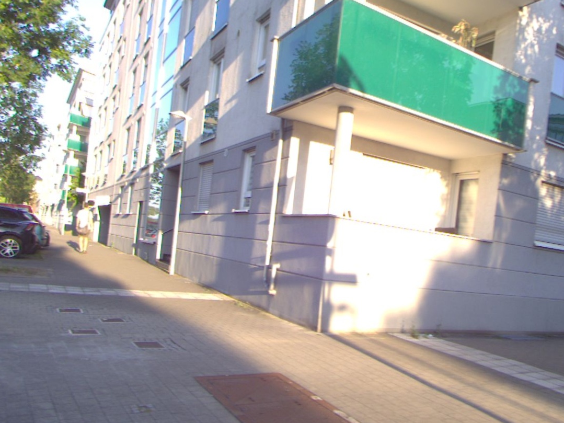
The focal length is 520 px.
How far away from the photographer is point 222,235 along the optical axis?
12.3 meters

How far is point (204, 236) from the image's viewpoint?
13.7 metres

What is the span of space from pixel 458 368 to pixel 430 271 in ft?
8.76

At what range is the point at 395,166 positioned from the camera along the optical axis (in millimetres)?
10756

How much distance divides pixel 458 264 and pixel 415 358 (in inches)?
124

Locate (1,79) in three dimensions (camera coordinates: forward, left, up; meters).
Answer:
(11.42, 5.84, 2.62)

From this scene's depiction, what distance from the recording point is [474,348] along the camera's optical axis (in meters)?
8.08

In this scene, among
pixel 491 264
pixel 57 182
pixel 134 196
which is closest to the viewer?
pixel 491 264

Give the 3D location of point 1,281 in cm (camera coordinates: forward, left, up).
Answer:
(1028, 542, -132)

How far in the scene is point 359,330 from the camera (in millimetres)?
8259

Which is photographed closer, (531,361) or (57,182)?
(531,361)

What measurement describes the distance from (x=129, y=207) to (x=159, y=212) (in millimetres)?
6665

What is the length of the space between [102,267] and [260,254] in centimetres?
771

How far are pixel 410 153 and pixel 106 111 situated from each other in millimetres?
30076

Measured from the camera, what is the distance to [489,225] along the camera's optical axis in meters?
10.1

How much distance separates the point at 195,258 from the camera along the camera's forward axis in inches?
557

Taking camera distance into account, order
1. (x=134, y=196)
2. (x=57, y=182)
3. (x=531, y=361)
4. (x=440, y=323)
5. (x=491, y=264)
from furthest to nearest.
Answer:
(x=57, y=182)
(x=134, y=196)
(x=491, y=264)
(x=440, y=323)
(x=531, y=361)

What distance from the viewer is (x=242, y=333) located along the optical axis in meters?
7.39

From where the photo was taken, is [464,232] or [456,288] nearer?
[456,288]

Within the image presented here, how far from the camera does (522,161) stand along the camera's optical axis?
10.3m

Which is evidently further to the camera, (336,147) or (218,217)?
(218,217)

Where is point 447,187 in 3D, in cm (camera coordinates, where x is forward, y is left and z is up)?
(1121, -363, 50)

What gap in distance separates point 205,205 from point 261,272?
183 inches
